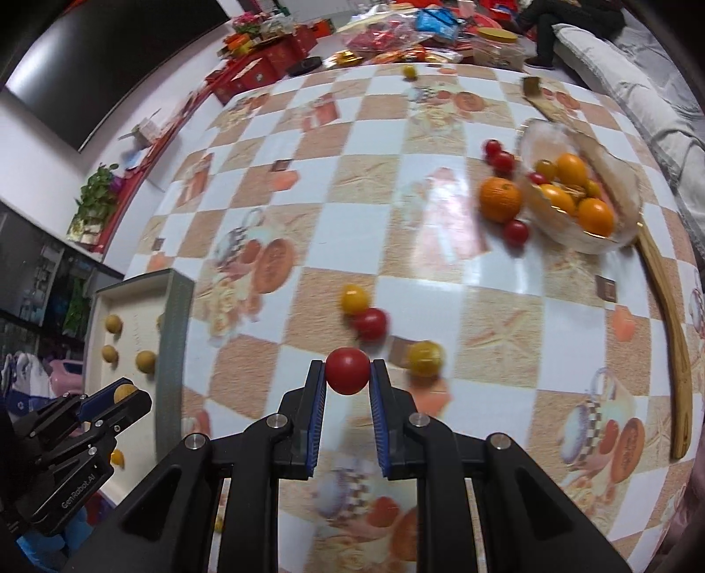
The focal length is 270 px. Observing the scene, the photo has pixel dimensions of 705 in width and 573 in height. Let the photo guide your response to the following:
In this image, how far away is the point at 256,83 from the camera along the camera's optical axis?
4.669 feet

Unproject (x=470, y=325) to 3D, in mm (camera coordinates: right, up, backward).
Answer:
(85, -17, -171)

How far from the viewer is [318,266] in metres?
0.221

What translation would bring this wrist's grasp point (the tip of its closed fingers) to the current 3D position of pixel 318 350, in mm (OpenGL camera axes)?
(-22, 0, -69)

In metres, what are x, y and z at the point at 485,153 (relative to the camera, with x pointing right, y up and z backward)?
(0.132, 0.140, -0.205)

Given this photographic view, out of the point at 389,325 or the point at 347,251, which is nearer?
the point at 389,325

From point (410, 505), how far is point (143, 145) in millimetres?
2114

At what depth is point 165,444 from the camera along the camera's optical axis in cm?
18.4

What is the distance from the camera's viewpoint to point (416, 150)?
23.4 centimetres

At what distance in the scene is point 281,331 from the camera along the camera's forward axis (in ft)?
0.695

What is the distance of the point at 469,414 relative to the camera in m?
0.152

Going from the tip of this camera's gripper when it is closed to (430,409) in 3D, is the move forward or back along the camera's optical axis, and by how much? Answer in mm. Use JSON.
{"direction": "forward", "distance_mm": 32}

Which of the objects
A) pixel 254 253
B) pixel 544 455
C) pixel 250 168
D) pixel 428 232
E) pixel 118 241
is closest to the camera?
pixel 544 455

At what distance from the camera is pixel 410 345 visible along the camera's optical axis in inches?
7.07

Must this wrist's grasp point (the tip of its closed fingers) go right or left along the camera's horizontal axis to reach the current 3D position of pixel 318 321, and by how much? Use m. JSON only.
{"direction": "left", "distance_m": 0.022}

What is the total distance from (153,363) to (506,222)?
35.1 centimetres

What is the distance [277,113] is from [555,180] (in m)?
0.383

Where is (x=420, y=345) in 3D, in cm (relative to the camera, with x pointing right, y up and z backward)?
(4.6, -2.7, -16.1)

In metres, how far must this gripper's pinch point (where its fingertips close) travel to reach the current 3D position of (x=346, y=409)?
0.062

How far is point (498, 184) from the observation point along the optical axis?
166 mm

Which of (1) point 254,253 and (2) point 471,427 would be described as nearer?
(2) point 471,427

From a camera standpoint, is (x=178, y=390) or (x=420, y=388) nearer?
(x=420, y=388)

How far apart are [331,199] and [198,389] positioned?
0.717 ft

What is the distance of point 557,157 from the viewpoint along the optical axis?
164 millimetres

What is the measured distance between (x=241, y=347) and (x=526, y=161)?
30.1 centimetres

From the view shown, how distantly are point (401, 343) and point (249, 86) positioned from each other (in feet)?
6.900

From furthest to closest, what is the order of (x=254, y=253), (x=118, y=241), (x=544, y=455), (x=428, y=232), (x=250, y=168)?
(x=118, y=241)
(x=250, y=168)
(x=254, y=253)
(x=428, y=232)
(x=544, y=455)
